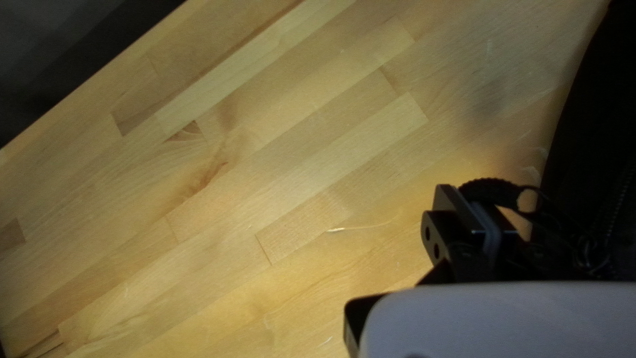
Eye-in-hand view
Which has more distance from the camera: the point at <333, 57> or the point at <618, 77>?
the point at <333, 57>

Relative to the camera, is the point at <475, 201> farther off than the point at <485, 140>? Answer yes or no.
no

I want to know how far the point at <358, 239> is from the camera.
25.5 cm

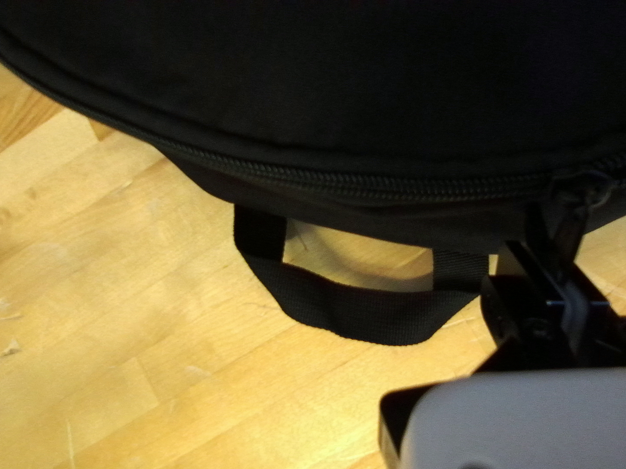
Which has more distance from the camera: the point at <546, 294> or the point at <63, 156>?
the point at <63, 156>

Relative to the camera, is the point at <214, 138> farther off than the point at <124, 348>? Answer yes or no.
no

I want to know how far the point at <433, 180> is from the camera.
13.4 cm

